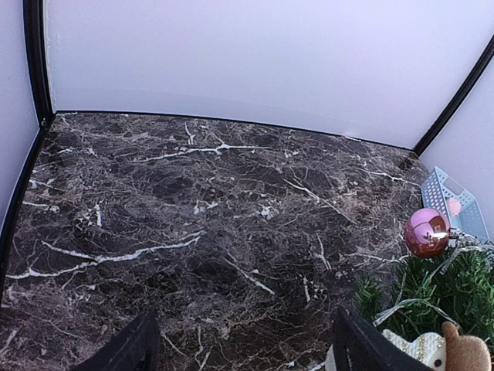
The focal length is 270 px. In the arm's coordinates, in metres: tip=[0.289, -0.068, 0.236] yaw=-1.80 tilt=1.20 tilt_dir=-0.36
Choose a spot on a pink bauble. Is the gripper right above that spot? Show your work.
Pink bauble: pixel (428, 227)
Where the gripper would land: (184, 366)
Offset right in the image: about 0.175 m
Offset up in the image: about 0.082 m
Image right, in the arm's axes = (cos(yaw), sin(yaw)) = (cos(-1.80), sin(-1.80)) = (-0.227, -0.974)
Image up, in the arm's axes = (-sin(yaw), cos(yaw)) = (0.974, -0.227)
Move = offset right * image right + offset up * image up = 0.175 * (-0.227, -0.974) + 0.082 * (0.974, -0.227) = (0.040, -0.189) m
New position = tip + move = (0.289, -0.068) + (0.040, -0.189) = (0.329, -0.257) m
Distance to move = sqrt(0.040^2 + (-0.189)^2) = 0.193 m
Lined up (within 0.02 m)? 0.193 >= 0.02, so no
